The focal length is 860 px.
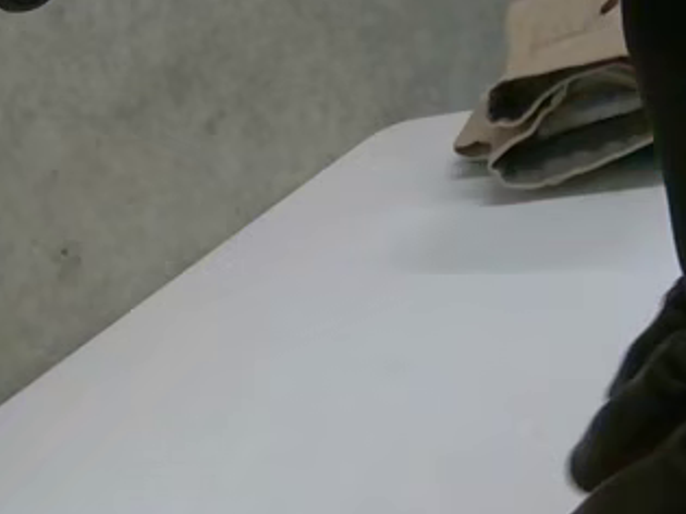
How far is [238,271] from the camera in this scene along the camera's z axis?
2.445 feet

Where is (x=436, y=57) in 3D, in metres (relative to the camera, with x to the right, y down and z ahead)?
(0.117, -0.253, 1.095)

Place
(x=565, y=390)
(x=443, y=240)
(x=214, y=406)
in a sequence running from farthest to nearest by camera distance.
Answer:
(x=443, y=240)
(x=214, y=406)
(x=565, y=390)

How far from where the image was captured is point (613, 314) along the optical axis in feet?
1.511

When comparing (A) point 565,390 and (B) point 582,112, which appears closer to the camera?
(A) point 565,390

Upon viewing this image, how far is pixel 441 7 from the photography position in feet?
3.616

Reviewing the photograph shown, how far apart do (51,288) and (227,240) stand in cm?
19.2

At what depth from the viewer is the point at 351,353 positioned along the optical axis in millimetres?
526

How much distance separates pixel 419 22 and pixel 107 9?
1.465 feet

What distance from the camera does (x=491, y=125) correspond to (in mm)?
654

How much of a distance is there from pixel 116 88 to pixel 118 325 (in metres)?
0.214

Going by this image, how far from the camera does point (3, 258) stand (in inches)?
26.79

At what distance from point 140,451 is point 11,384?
0.753 ft

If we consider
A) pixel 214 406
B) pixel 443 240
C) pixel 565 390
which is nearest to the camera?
pixel 565 390

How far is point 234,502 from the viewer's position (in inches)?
16.91

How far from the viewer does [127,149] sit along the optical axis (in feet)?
2.511

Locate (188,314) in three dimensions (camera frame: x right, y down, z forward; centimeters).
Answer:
(-12.8, 4.7, 69.6)

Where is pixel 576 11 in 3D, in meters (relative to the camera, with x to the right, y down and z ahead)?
(0.163, -0.173, 0.615)

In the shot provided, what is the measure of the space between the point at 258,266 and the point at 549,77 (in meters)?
0.291

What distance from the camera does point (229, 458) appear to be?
0.467m

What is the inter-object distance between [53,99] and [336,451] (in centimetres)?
43.6

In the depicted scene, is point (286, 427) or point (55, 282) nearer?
point (286, 427)

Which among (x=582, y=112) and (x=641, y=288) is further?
(x=582, y=112)
